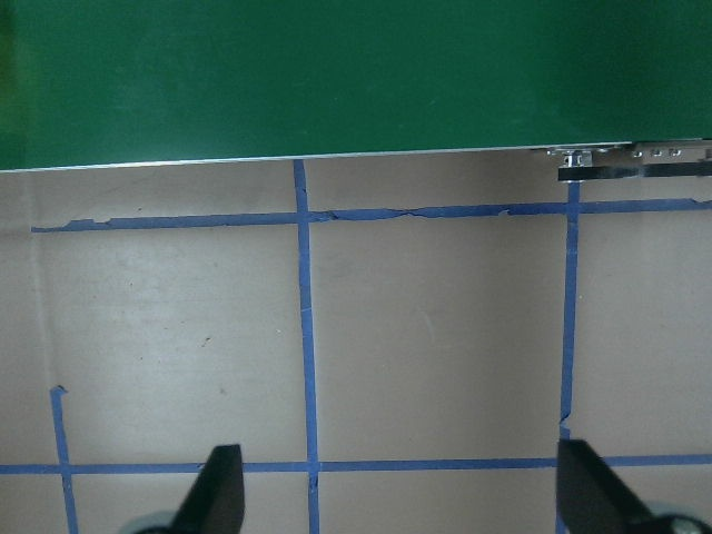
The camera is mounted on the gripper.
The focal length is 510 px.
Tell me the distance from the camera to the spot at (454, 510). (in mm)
499 millimetres
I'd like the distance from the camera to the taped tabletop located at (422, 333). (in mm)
472 millimetres
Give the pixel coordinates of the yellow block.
No yellow block visible
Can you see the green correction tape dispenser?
No
